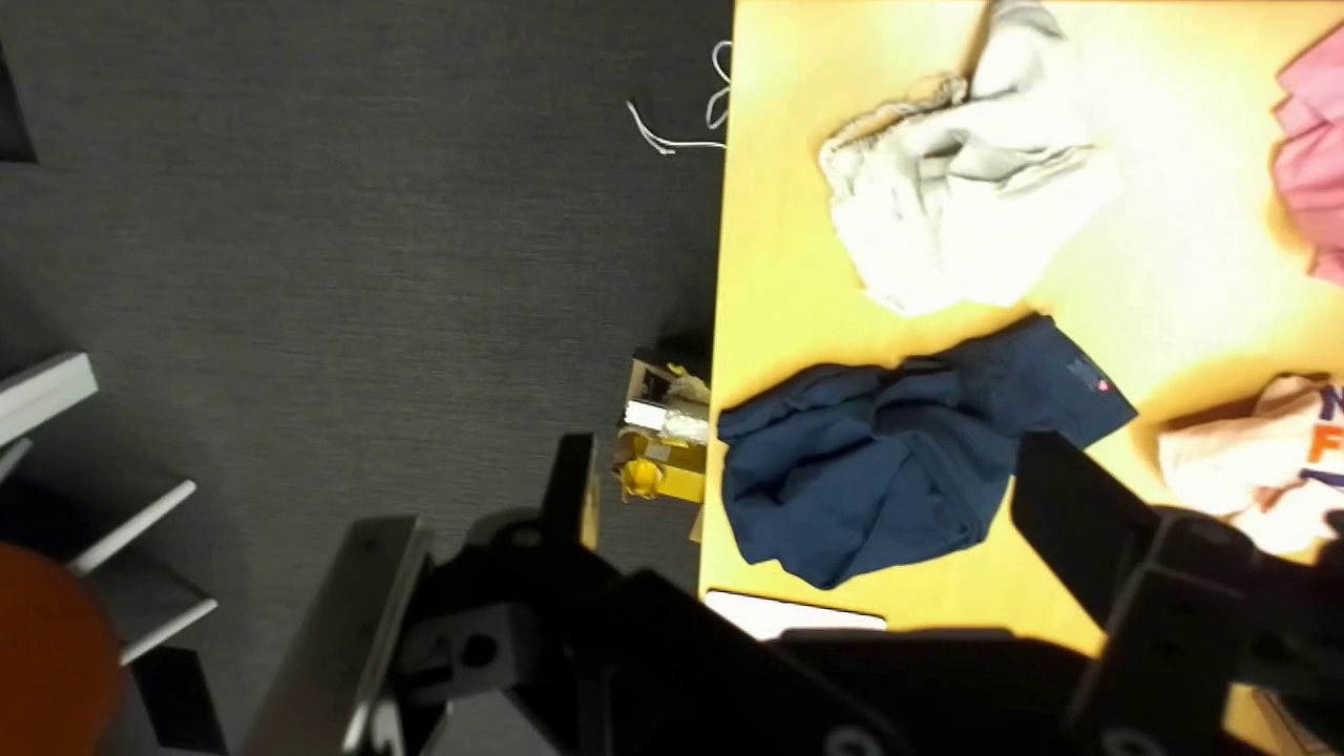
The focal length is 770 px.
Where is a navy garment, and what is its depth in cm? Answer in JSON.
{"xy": [893, 450], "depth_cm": 73.1}
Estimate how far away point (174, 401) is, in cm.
183.6
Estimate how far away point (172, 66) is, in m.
1.50
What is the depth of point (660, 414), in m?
1.35
